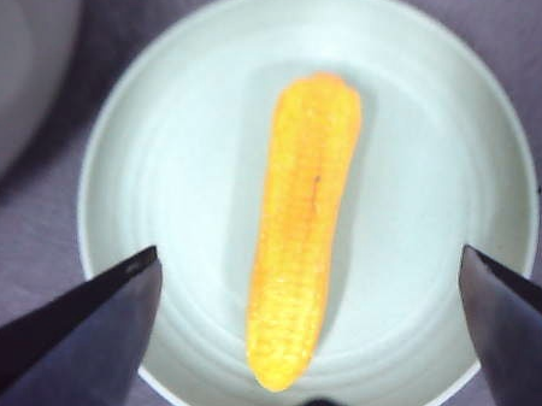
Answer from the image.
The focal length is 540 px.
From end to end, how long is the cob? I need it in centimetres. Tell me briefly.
Somewhere around 13 centimetres.
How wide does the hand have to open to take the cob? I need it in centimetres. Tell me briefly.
3 centimetres
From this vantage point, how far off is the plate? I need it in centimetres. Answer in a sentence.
The depth is 26 centimetres.
